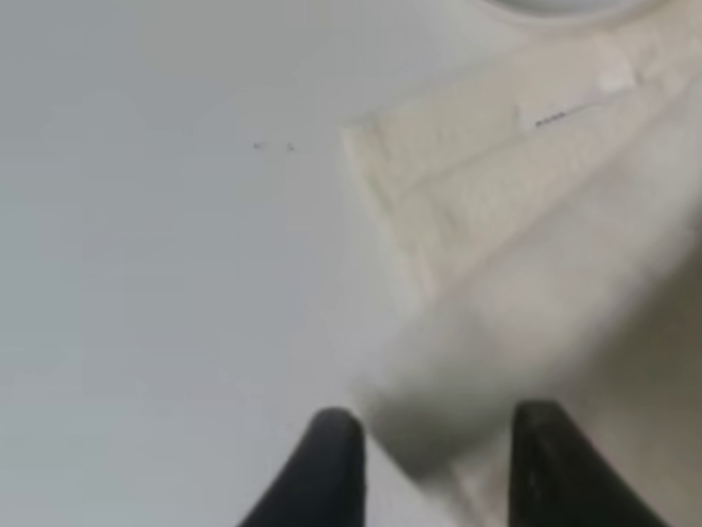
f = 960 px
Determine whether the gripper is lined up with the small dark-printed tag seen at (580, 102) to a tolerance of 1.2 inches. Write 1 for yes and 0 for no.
0
